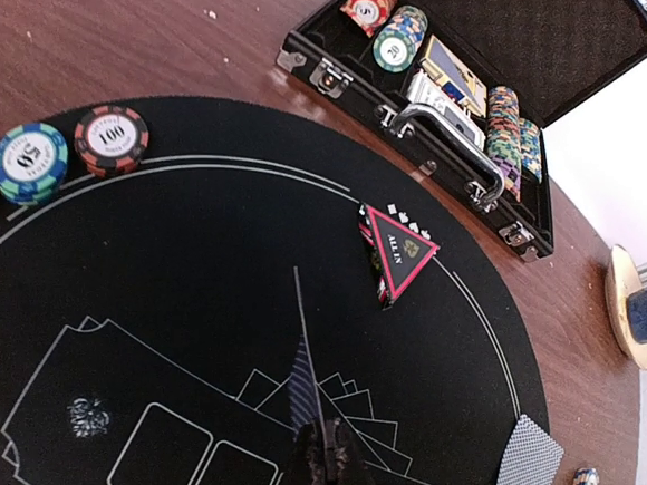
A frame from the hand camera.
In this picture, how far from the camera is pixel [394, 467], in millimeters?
188 mm
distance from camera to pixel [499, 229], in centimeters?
31.4 cm
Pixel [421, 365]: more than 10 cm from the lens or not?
yes
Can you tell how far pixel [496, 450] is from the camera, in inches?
9.0 in
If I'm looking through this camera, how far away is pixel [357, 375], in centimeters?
20.0 cm
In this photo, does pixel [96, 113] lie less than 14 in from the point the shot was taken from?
yes
